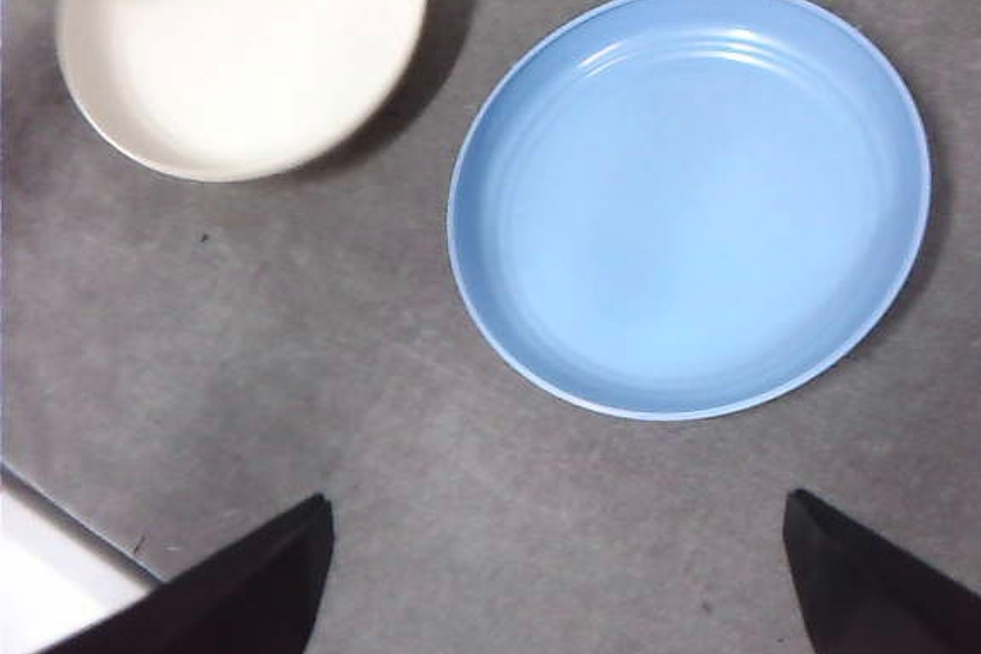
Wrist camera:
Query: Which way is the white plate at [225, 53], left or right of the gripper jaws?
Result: left
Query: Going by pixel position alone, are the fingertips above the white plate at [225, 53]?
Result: no
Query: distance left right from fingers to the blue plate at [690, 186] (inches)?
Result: right: 2
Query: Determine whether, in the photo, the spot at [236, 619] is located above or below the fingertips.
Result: below
